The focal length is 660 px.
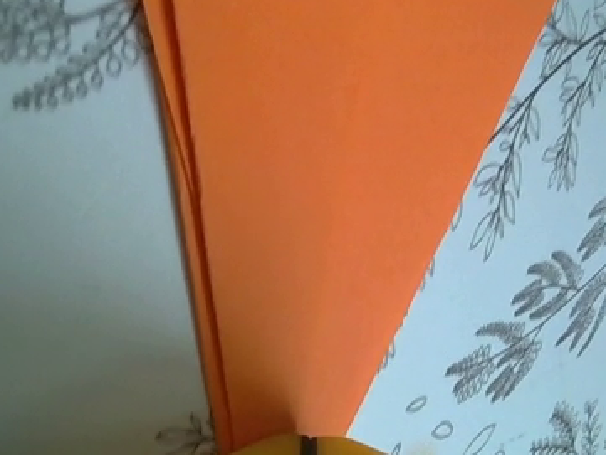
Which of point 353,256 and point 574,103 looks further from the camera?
point 574,103

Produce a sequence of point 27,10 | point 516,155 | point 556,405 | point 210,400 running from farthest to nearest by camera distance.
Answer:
point 556,405
point 516,155
point 210,400
point 27,10

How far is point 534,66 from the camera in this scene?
119 mm

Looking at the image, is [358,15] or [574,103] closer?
[358,15]

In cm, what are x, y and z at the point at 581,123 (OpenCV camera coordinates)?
(5.7, -2.1, 13.5)

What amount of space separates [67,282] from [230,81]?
28 mm

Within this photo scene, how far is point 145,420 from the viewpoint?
0.077 m

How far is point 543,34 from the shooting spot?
11.9 centimetres

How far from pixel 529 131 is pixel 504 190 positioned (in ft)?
0.041

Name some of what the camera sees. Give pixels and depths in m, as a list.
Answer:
- paper (339, 79): 0.084 m

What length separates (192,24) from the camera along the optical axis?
0.227 feet

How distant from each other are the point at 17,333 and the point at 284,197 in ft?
0.114

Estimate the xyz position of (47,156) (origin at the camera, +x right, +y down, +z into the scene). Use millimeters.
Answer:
(-25, -7, 63)

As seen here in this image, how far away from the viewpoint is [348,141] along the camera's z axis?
88 millimetres

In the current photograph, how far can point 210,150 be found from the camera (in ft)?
0.243

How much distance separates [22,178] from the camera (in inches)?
2.44

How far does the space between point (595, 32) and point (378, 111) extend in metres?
0.067

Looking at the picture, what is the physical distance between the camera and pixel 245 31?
0.073 metres
